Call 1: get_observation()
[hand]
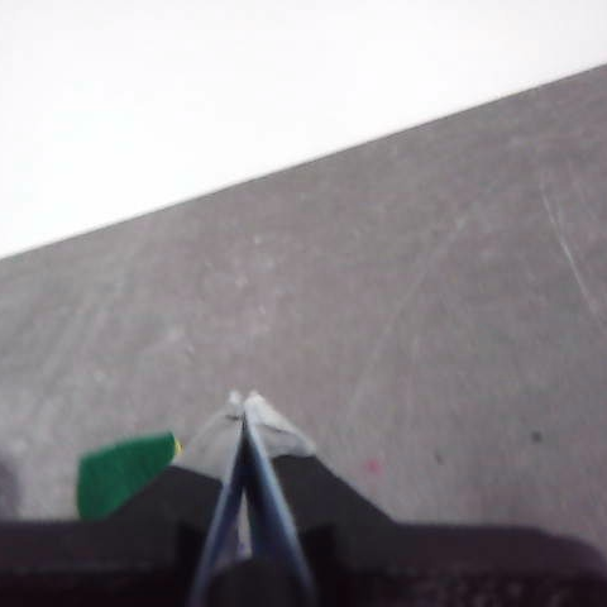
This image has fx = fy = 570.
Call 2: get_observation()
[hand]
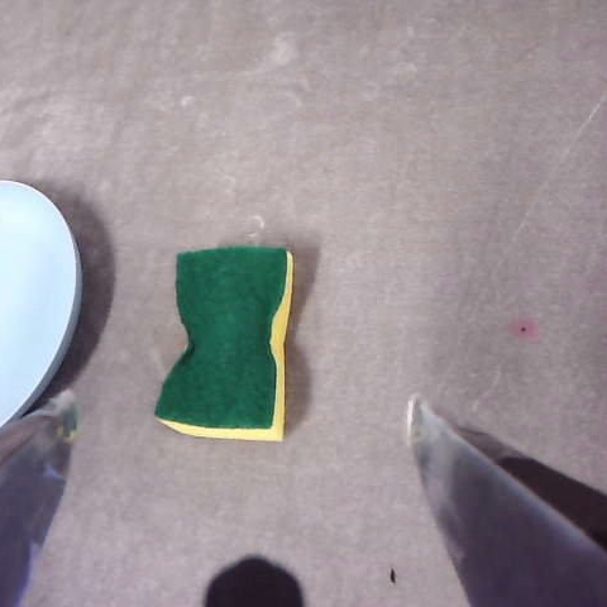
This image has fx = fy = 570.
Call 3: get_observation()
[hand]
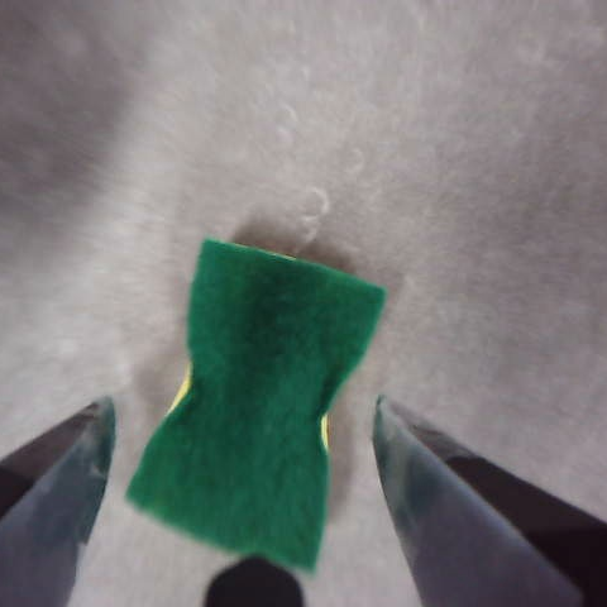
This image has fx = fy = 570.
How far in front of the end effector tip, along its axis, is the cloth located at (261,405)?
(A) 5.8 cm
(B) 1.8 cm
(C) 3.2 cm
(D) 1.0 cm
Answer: A
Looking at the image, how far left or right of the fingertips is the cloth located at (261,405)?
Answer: 0.6 cm to the right.
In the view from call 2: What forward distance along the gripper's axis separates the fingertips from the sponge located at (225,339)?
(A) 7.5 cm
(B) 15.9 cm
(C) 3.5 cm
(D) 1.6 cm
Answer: B
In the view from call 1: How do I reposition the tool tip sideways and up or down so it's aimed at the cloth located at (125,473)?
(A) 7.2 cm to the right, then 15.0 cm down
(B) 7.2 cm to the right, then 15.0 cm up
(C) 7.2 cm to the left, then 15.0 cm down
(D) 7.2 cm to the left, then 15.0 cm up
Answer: C
